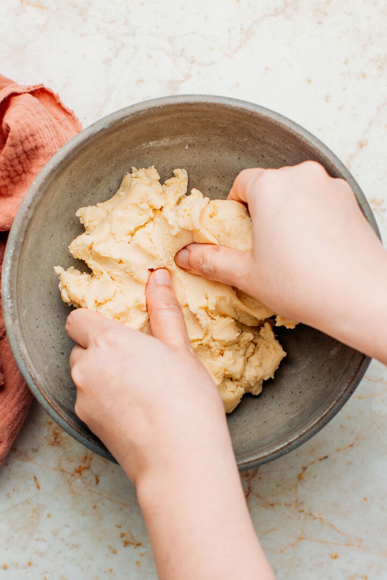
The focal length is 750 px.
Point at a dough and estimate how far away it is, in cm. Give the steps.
Pixel: (155, 245)
Edge pixels: (103, 203), (272, 376)
Span in the image = √((272 - 103)² + (376 - 203)²) = 242 px
Actual span ≈ 16.5 cm
Distance = focal length · actual span / span in the image = 750 · 16.5 / 242 = 51.1 cm
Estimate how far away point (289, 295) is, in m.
0.445
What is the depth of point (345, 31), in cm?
59.2
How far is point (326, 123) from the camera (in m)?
0.587
